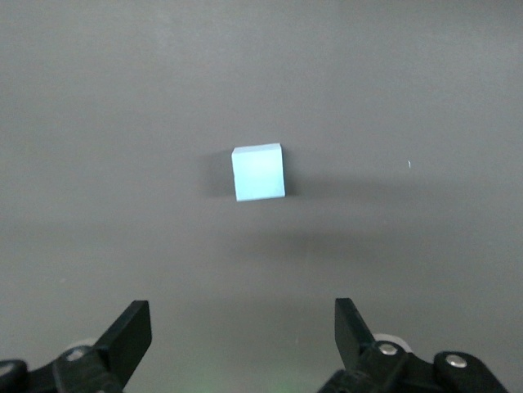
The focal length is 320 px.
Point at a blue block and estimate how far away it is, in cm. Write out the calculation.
Location: (257, 164)
Edge pixels: (234, 174), (282, 170)
Size in the image = √((282 − 234)² + (174 − 170)²) = 48 px
Actual size ≈ 5.7 cm
Distance from the camera = focal length × actual size ÷ size in the image = 320 × 5.7 ÷ 48 = 38.0 cm
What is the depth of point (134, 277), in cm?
49.3
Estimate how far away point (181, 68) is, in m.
0.40
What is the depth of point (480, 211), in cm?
47.1
